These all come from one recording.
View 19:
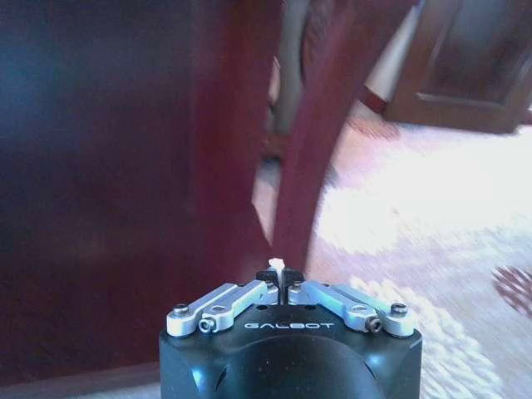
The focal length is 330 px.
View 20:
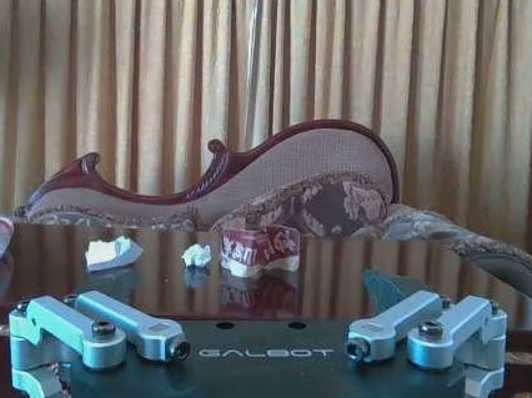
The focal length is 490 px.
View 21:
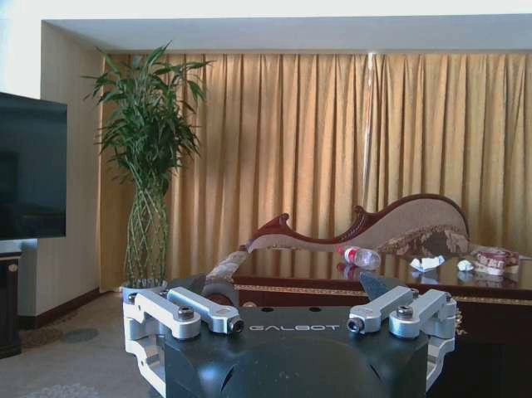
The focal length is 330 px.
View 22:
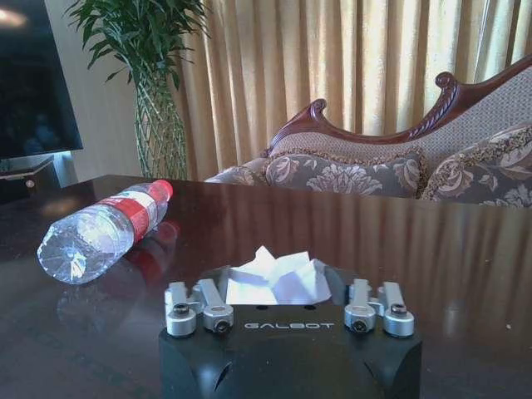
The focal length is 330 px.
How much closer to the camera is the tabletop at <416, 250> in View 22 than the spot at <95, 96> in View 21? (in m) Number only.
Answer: 2.69
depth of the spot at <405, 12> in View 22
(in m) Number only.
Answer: 1.78
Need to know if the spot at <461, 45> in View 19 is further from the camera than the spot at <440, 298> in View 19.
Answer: yes
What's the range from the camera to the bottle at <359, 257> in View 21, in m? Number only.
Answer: 1.03
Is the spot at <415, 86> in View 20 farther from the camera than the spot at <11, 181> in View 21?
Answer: yes
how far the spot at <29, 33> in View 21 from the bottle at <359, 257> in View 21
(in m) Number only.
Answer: 2.79
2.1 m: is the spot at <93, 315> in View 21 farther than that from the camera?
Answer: yes
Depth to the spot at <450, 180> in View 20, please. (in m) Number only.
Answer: 2.81
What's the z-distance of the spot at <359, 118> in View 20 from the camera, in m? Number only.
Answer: 2.73
